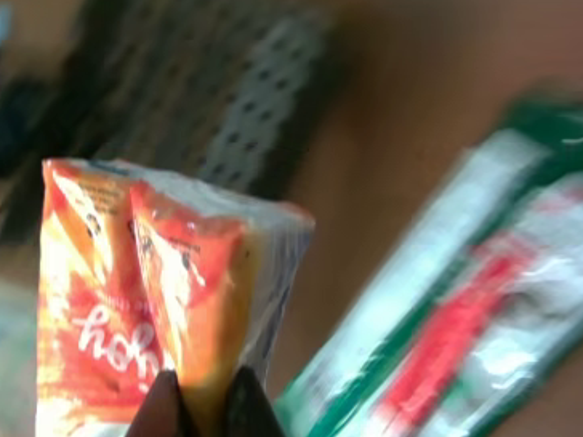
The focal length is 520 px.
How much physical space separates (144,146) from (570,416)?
397 mm

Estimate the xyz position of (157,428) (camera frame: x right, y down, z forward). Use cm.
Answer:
(-1.8, 2.8, 6.7)

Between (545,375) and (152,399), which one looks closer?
(152,399)

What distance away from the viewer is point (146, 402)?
0.07m

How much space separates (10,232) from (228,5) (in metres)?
0.32

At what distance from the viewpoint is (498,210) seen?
335mm

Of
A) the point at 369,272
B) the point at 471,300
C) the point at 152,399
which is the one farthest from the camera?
the point at 369,272

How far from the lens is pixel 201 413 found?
0.08m

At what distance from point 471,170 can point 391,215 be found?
3.19 inches

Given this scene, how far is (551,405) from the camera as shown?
278 mm

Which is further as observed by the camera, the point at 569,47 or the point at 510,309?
the point at 569,47

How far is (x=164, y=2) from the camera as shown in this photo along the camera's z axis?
0.47 m

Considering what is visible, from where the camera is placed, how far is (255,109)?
543mm

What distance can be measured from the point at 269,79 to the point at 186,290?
0.48 meters

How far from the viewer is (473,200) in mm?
347

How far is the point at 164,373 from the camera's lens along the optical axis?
8.6cm

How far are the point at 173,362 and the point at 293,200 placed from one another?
492mm

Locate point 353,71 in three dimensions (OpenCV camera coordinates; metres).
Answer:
(0.063, -0.157, 0.573)

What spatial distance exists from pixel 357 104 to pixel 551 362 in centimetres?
32.2

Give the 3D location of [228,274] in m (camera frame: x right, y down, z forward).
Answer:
(-0.010, 0.009, 0.082)

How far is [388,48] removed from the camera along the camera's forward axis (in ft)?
1.74

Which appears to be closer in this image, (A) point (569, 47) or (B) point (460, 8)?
(A) point (569, 47)

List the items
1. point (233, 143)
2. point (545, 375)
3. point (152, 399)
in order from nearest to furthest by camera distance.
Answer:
point (152, 399), point (545, 375), point (233, 143)
